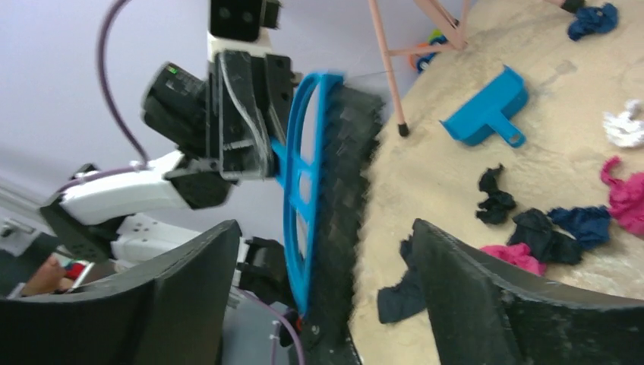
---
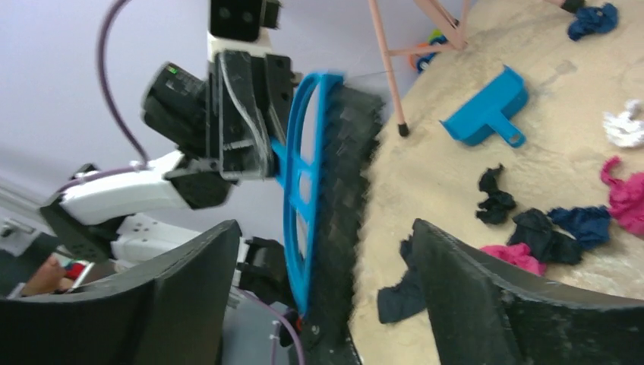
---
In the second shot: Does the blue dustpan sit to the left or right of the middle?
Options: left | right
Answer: right
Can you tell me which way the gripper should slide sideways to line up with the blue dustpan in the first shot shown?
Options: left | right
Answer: right
